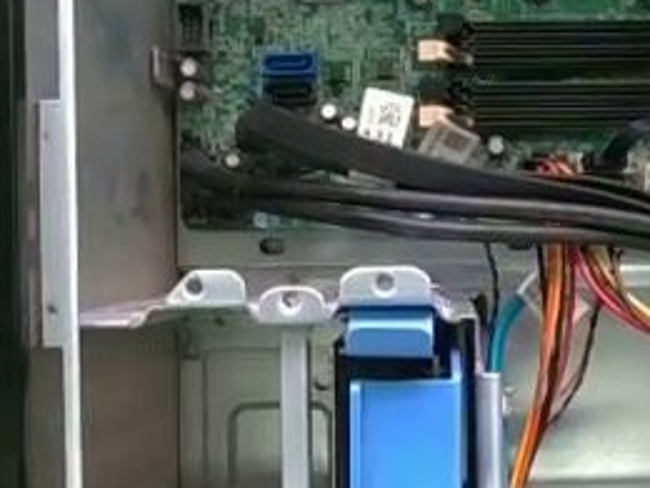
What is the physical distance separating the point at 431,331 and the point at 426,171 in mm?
81

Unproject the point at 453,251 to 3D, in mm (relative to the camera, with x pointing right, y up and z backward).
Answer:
(40, -2, -299)

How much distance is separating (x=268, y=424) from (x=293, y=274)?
0.174 ft

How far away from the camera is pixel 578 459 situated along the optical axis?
335 millimetres

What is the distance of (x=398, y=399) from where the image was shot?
0.188 metres

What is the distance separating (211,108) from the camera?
33.6 centimetres

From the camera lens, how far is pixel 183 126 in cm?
33.7

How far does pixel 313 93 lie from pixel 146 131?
0.055 m

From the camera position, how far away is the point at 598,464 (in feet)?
1.098

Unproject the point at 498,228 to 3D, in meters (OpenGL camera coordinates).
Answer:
(0.046, 0.004, -0.256)

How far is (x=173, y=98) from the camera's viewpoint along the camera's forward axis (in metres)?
0.337

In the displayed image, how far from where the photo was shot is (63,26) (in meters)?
0.187

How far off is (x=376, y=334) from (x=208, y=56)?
17.4cm

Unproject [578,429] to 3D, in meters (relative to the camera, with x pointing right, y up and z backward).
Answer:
(0.089, -0.065, -0.336)

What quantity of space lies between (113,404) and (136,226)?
2.03 inches

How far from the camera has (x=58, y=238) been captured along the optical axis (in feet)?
0.609

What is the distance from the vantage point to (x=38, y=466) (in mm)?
184
